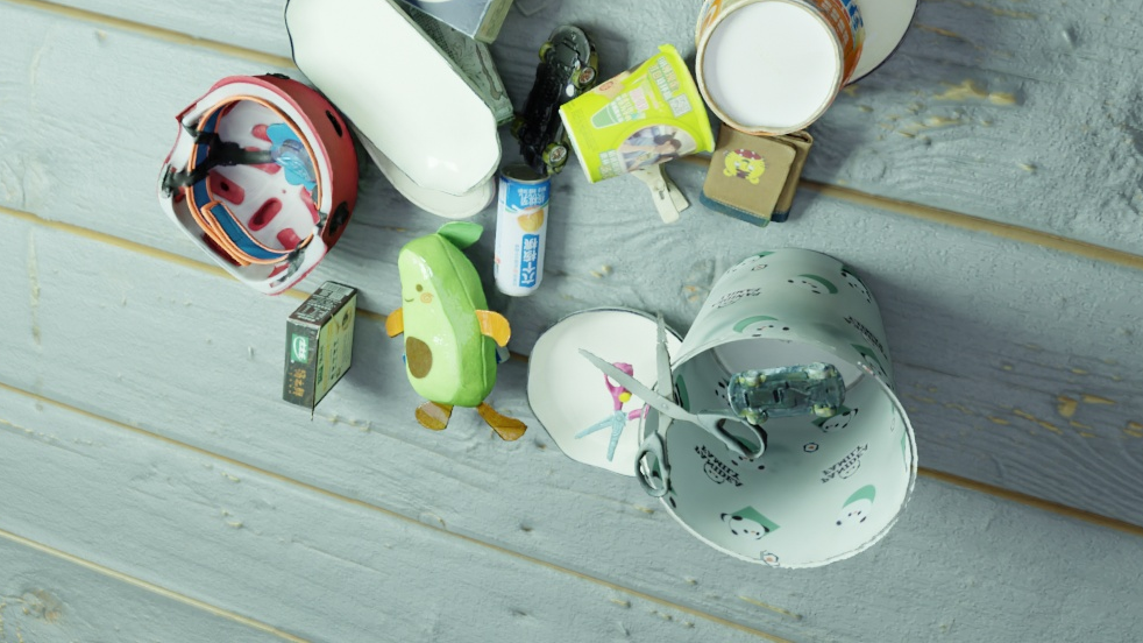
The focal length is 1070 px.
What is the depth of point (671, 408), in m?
0.899
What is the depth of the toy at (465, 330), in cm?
116.8
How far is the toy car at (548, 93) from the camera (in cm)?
107.8
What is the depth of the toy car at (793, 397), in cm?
85.2
